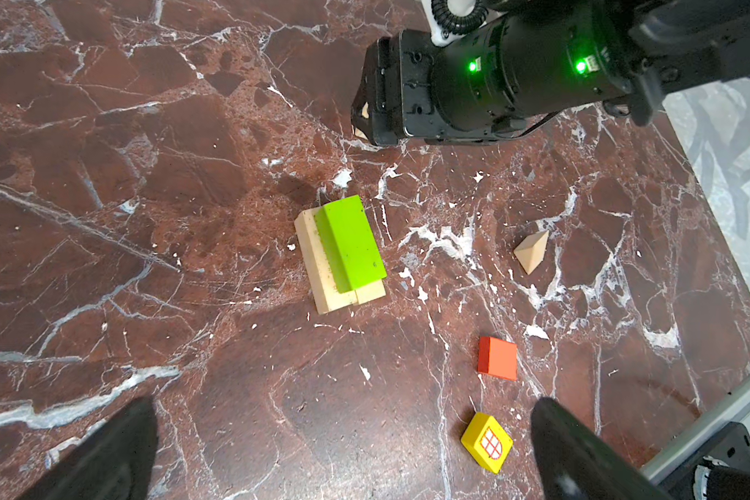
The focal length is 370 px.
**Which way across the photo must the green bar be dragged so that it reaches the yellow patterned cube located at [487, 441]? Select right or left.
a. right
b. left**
a

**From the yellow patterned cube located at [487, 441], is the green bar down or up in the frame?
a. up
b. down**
a

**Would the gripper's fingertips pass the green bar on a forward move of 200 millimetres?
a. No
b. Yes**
b

